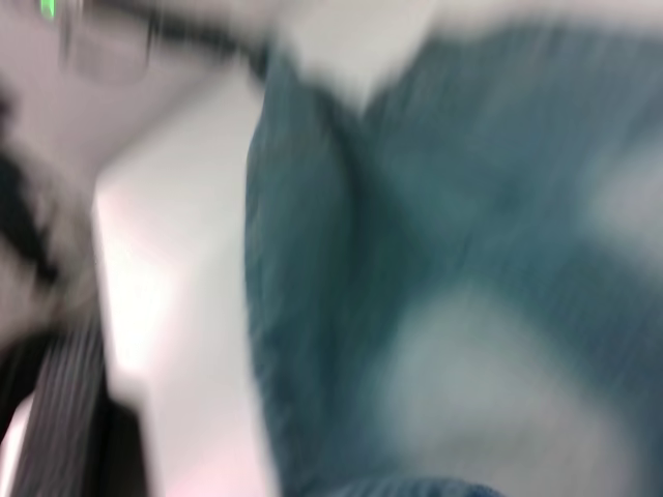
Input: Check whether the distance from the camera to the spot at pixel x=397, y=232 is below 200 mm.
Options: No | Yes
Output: No
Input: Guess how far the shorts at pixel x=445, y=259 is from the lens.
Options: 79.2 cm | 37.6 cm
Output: 37.6 cm
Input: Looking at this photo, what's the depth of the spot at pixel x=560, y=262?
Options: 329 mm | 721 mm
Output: 329 mm
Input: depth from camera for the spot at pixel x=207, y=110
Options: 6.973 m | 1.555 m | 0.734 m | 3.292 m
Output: 0.734 m
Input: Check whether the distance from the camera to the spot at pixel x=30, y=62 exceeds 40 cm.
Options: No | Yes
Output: Yes
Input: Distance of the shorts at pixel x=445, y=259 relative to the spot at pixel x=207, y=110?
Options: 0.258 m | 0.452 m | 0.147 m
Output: 0.452 m
